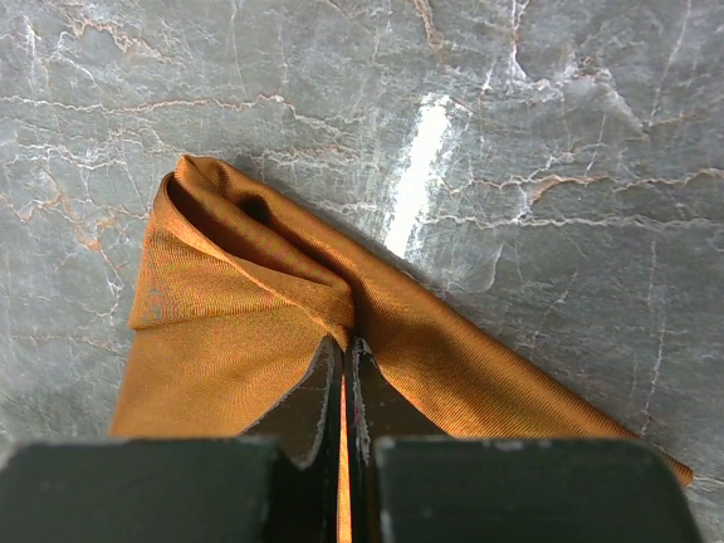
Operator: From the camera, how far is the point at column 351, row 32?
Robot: Estimated at 128 mm.
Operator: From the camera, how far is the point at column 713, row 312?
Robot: Estimated at 108 mm.
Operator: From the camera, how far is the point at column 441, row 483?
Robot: Estimated at 32 mm.
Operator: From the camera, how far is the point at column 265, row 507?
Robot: Estimated at 34 mm.
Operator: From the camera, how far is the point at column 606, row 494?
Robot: Estimated at 32 mm.
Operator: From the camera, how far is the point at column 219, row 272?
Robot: Estimated at 158 mm.
